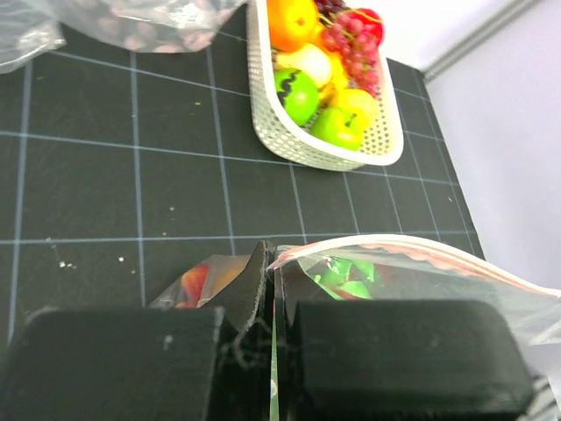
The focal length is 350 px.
the spot at x=222, y=108 further from lens than the spot at x=209, y=242
Yes or no? Yes
Estimate the distance from the camera to the spot at x=160, y=231. Reply in plain English. Roughly 37.2 cm.
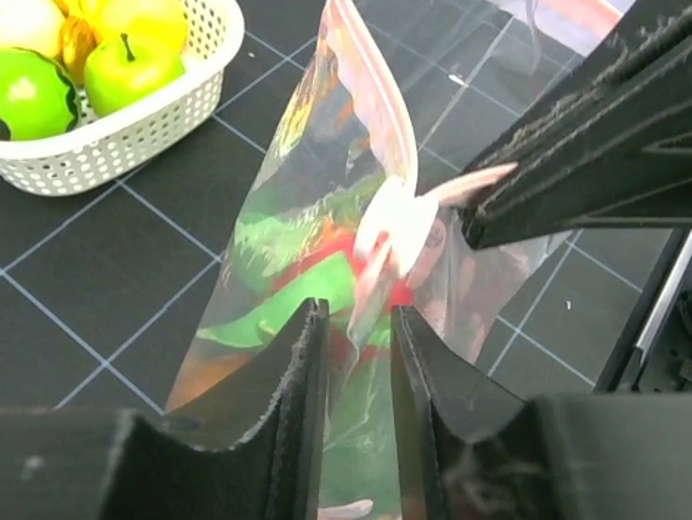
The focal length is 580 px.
the spot at x=183, y=330 further from lens than the spot at x=497, y=508
Yes or no? Yes
Estimate the distance from the camera to the spot at x=157, y=281. Reply in plain English. Roughly 43.6 cm.
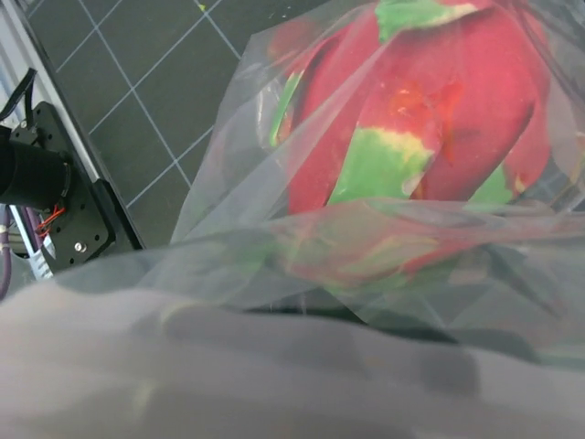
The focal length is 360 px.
the spot at x=121, y=230 further from lens than the spot at x=58, y=94
Yes or no? No
Estimate the distance from the camera to the spot at x=44, y=94. Reply in plain English. Roughly 41.8 cm.
